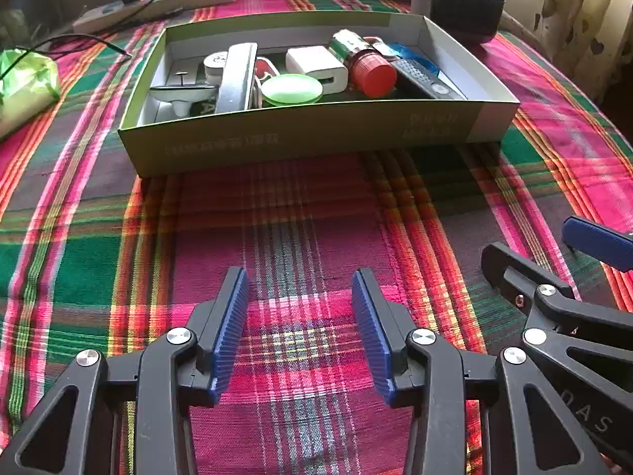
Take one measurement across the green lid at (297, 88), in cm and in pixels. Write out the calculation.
Physical span ≈ 3.3 cm
Endpoints: (261, 91), (322, 87)
Span in pixels = sqrt((322 - 261)^2 + (91 - 87)^2) = 61 px
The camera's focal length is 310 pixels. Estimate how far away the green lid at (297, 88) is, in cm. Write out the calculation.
Distance from the camera = focal length * physical span / span in pixels = 310 * 3.3 / 61 = 16.8 cm
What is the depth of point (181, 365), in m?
0.068
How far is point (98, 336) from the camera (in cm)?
10.6
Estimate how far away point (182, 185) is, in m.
0.159
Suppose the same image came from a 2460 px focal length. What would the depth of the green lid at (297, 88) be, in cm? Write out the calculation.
Distance from the camera = focal length * physical span / span in pixels = 2460 * 3.3 / 61 = 133.1 cm
